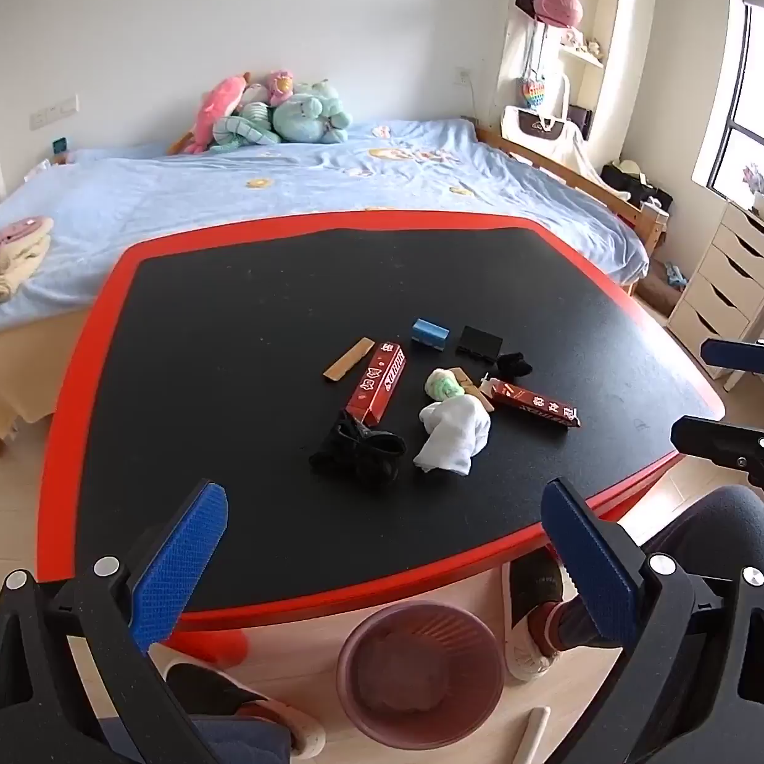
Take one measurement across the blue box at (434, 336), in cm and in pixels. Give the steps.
Actual size ≈ 3.5 cm
Edges: (411, 327), (447, 342)
Size in the image = √((447 − 411)² + (342 − 327)²) = 39 px
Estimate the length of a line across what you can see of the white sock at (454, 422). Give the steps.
Actual size ≈ 5.2 cm
Edges: (448, 471), (458, 395)
Size in the image = √((458 − 448)² + (471 − 395)²) = 77 px
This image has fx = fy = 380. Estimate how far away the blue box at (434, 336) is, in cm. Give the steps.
Distance from the camera = focal length × actual size ÷ size in the image = 380 × 3.5 ÷ 39 = 34.1 cm
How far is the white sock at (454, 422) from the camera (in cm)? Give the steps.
Distance from the camera = focal length × actual size ÷ size in the image = 380 × 5.2 ÷ 77 = 25.7 cm
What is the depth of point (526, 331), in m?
0.388
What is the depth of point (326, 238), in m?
0.488
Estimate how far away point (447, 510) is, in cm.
24.1
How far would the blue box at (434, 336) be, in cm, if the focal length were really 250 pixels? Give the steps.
Distance from the camera = focal length × actual size ÷ size in the image = 250 × 3.5 ÷ 39 = 22.4 cm
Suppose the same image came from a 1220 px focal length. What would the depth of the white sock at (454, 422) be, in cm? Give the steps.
Distance from the camera = focal length × actual size ÷ size in the image = 1220 × 5.2 ÷ 77 = 82.4 cm
